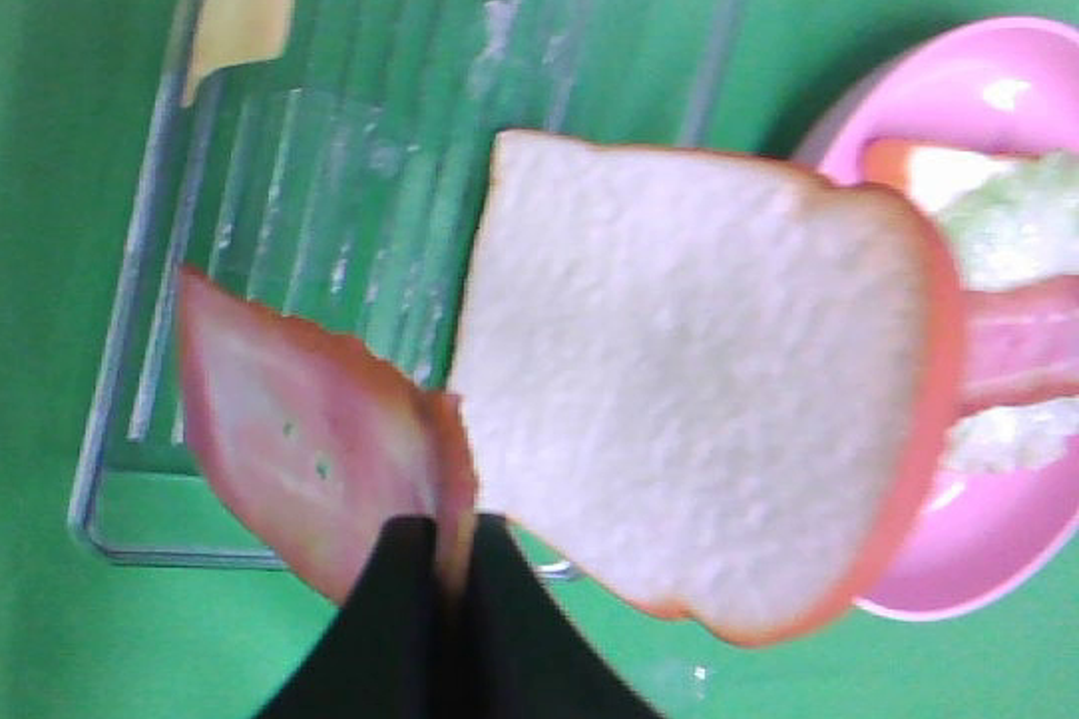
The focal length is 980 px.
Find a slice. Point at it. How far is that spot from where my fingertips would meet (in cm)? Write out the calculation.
Where the fingertips would meet: pixel (437, 585), depth ~ 12.1 cm
Slice: pixel (709, 345), depth ~ 21.3 cm
Forward = object depth - fingertip depth = 21.3 - 12.1 = 9.2 cm
Right of the fingertips ~ 5.9 cm
Down from the fingertips ~ -2.8 cm
Distance = sqrt(forward**2 + right**2 + down**2) = sqrt(9.2**2 + 5.9**2 + (-2.8)**2) = 11.3 cm
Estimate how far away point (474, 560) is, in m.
0.103
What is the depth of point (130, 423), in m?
0.256
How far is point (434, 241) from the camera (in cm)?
28.3
